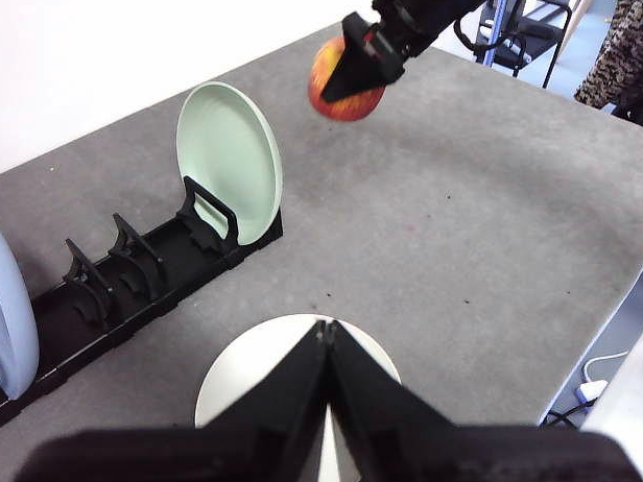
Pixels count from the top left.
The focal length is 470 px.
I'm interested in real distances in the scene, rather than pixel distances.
- What's the spatial distance between the point at (x=98, y=149) and the point at (x=174, y=222)? Reply in plain English.
- The point at (x=98, y=149) and the point at (x=174, y=222) sit about 0.25 meters from each other.
- Pick the nearer of the point at (x=630, y=56) and the point at (x=174, y=222). Reply in plain English.
- Checking the point at (x=630, y=56) against the point at (x=174, y=222), the one with less depth is the point at (x=174, y=222).
- Pick the nearer of the point at (x=122, y=264) and the point at (x=153, y=25). Reply in plain English.
- Of the point at (x=122, y=264) and the point at (x=153, y=25), the one in front from the camera's view is the point at (x=122, y=264).
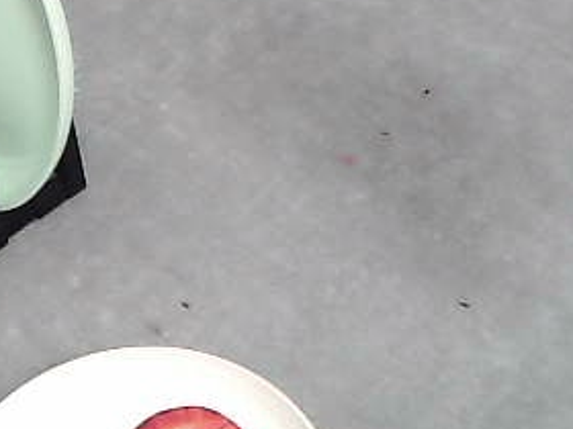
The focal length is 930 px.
- What's the spatial distance between the point at (x=15, y=7) and the point at (x=359, y=289)? Reply in plain English.
- The point at (x=15, y=7) and the point at (x=359, y=289) sit about 0.26 meters from each other.
- Pick the nearer of the point at (x=68, y=399) and the point at (x=359, y=289). Reply in plain English.
- Checking the point at (x=68, y=399) against the point at (x=359, y=289), the one with less depth is the point at (x=68, y=399).
- Pick the nearer of the point at (x=97, y=419) and the point at (x=305, y=94). Reply in plain English.
- Of the point at (x=97, y=419) and the point at (x=305, y=94), the one in front from the camera's view is the point at (x=97, y=419).
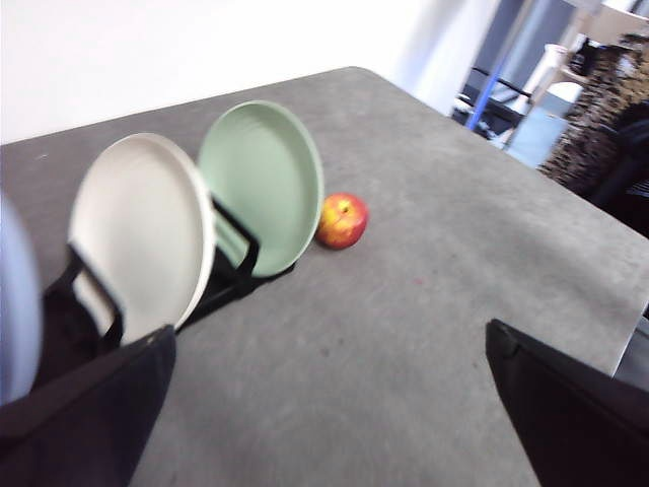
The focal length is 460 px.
- What's the spatial distance between the point at (x=76, y=179) and the point at (x=483, y=352)? Reply in plain English.
- The point at (x=76, y=179) and the point at (x=483, y=352) sit about 0.59 meters from each other.
- Pick the nearer of the point at (x=493, y=248) and the point at (x=483, y=352). Reply in plain English.
- Checking the point at (x=493, y=248) against the point at (x=483, y=352), the one with less depth is the point at (x=483, y=352).
- Pick the nearer of the point at (x=76, y=179) and the point at (x=412, y=203). Reply in plain English.
- Of the point at (x=76, y=179) and the point at (x=412, y=203), the one in front from the camera's view is the point at (x=76, y=179).
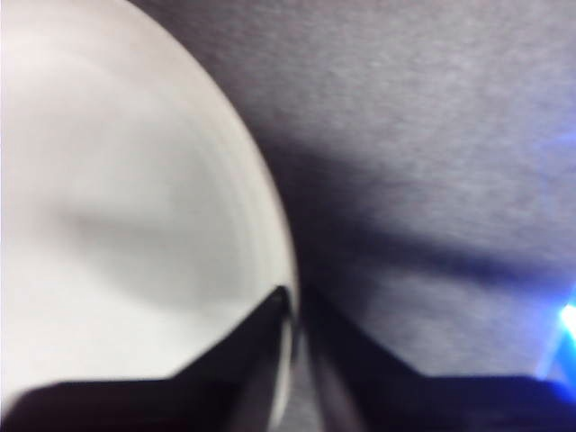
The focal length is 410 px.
- What's the spatial distance between the point at (x=151, y=221) and the point at (x=508, y=193)? Reply in plain English.
- The point at (x=151, y=221) and the point at (x=508, y=193) sit about 0.11 meters from each other.
